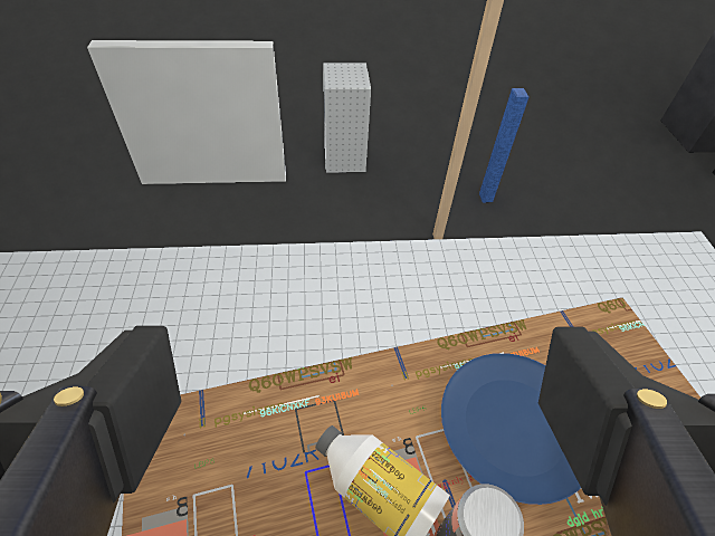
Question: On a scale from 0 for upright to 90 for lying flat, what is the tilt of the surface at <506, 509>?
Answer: 90 degrees

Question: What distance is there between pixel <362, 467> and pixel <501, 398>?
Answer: 8 inches

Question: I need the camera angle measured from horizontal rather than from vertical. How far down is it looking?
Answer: 50 degrees

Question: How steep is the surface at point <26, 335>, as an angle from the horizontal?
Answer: 0 degrees

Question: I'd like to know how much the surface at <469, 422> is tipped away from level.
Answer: 3 degrees

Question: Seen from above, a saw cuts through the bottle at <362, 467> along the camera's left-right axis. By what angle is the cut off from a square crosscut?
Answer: 55 degrees

